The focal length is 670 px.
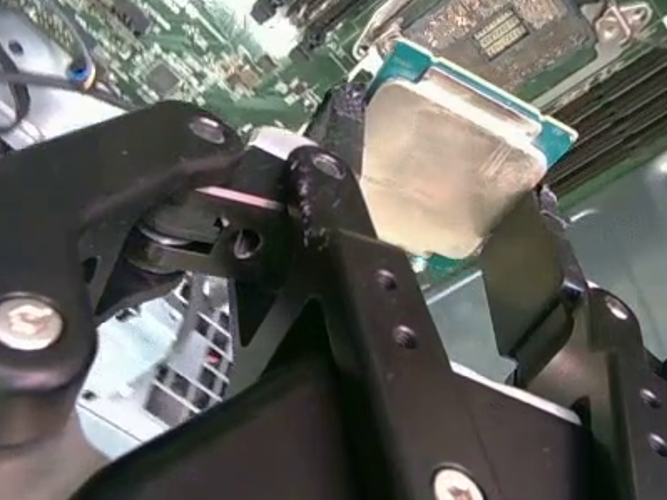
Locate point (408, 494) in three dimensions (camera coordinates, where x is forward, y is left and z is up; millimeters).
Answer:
(61, -7, -22)

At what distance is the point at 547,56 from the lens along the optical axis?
25.5 centimetres

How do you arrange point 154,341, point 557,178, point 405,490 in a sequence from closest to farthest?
point 405,490
point 154,341
point 557,178

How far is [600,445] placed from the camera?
8.4 cm

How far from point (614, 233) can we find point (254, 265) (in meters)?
0.212

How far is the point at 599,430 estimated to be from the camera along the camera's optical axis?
0.284 feet

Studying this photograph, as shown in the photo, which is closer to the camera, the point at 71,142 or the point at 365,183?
the point at 71,142

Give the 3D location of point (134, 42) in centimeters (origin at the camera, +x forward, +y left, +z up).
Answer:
(27.3, 8.1, 8.5)

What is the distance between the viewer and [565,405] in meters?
0.100

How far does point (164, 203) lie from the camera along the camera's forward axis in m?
0.098

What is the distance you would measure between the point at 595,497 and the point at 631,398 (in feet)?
0.059

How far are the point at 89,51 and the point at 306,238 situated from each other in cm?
20.6

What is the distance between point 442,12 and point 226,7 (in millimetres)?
84

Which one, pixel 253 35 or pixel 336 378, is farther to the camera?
pixel 253 35

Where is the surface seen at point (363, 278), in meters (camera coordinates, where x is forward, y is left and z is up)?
(0.085, -0.004, -0.004)

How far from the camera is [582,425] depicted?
9.1cm

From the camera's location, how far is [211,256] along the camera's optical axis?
0.349 feet

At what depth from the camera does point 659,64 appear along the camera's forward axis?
0.834 ft

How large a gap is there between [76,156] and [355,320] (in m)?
0.042

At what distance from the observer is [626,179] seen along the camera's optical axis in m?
0.287

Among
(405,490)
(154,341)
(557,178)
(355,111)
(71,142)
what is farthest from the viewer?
(557,178)

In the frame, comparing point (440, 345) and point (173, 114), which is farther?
point (173, 114)

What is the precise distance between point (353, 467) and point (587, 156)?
24.9 centimetres
